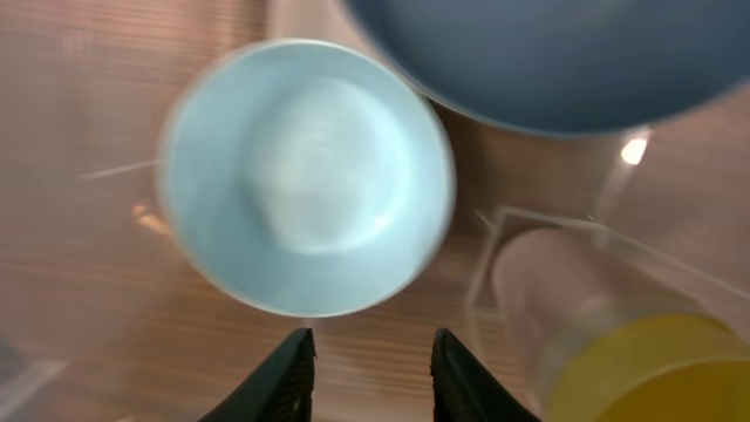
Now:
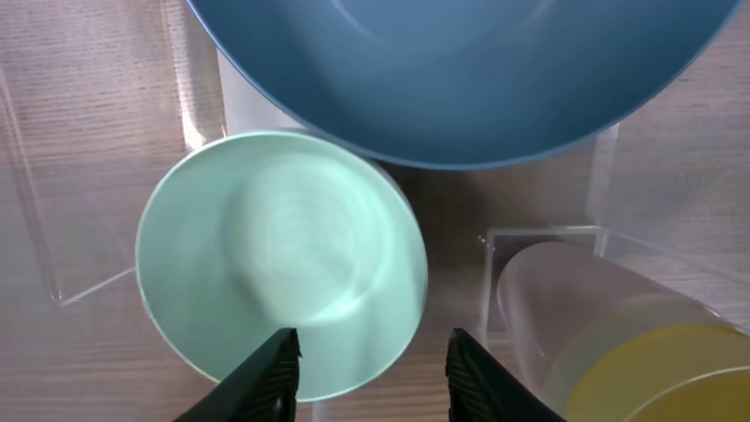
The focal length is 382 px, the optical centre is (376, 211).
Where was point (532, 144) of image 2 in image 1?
[586, 121]
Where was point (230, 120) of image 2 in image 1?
[280, 29]
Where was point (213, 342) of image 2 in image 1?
[219, 244]
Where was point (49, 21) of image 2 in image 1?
out of view
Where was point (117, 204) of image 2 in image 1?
[140, 87]
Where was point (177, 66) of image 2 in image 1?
out of view
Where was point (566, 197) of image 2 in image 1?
[580, 192]
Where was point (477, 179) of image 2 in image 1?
[504, 154]
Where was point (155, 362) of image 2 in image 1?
[140, 258]
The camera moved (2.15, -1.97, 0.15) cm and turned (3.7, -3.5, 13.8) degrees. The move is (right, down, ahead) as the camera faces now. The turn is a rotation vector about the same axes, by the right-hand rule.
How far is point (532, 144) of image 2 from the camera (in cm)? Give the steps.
Same point in image 1: (586, 121)
Lens distortion: small
With the camera's turn undone = (586, 121) rotated by (-3.7, 3.5, -13.8) degrees = (588, 93)
Shift in x = 588 - 532 = 56 px
Pixels from centre = 588 - 376 = 212 px
Depth = (focal length * move right - pixels from centre * move ahead) / shift = (382 * 2.15 - 212 * 0.15) / 56 = (821.3 - 31.8) / 56 = 789.5 / 56 = 14.1 cm
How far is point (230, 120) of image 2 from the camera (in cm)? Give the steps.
Same point in image 1: (280, 29)
Lens distortion: small
With the camera's turn undone = (280, 29) rotated by (-3.7, 3.5, -13.8) degrees = (271, 85)
Shift in x = 271 - 230 = 41 px
Pixels from centre = 271 - 376 = -105 px
Depth = (focal length * move right - pixels from centre * move ahead) / shift = (382 * 2.15 - (-105) * 0.15) / 41 = (821.3 - (-15.75)) / 41 = 837.05 / 41 = 20.4 cm
